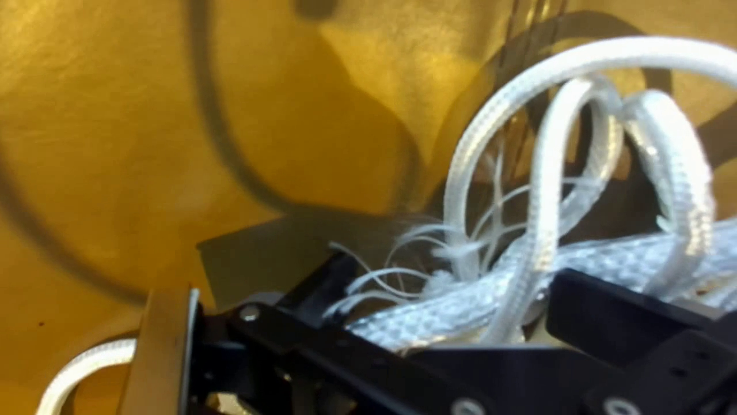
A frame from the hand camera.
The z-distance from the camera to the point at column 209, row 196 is 130 mm.
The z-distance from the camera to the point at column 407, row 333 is 131 mm.
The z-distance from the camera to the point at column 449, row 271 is 152 mm.
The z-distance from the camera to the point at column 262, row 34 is 110 mm.
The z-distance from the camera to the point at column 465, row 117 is 128 mm.
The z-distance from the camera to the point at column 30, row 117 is 114 mm.
